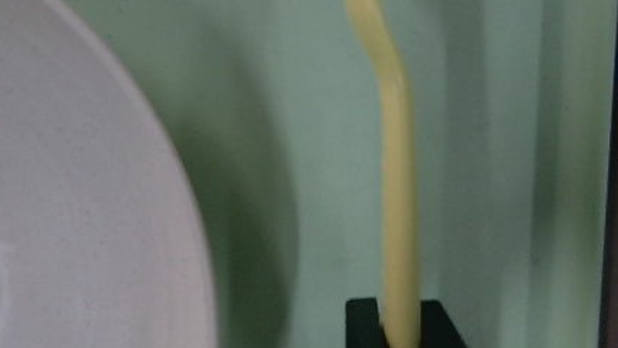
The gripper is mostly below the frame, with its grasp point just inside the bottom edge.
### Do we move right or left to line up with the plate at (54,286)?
Left.

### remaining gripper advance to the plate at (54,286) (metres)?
Around 0.018 m.

